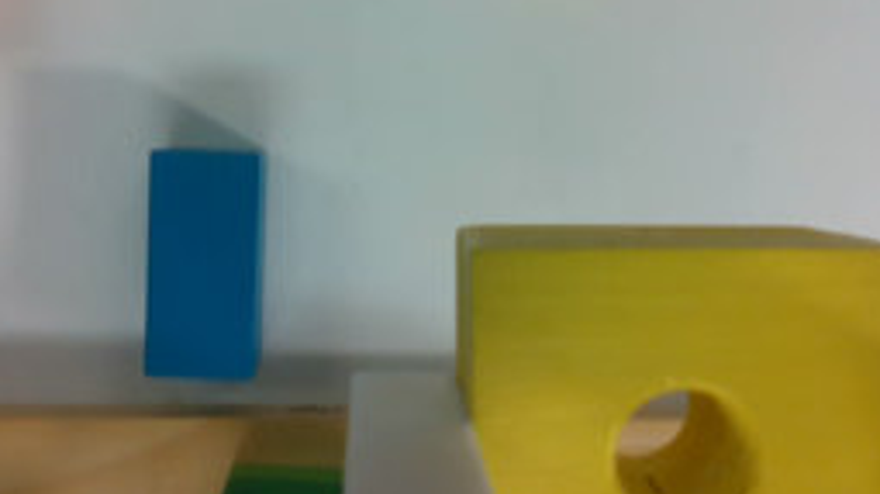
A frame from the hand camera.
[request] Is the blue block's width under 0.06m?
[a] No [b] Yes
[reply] [b]
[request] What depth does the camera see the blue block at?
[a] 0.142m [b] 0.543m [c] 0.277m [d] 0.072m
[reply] [c]
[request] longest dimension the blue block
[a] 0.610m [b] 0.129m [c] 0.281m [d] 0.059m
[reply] [d]
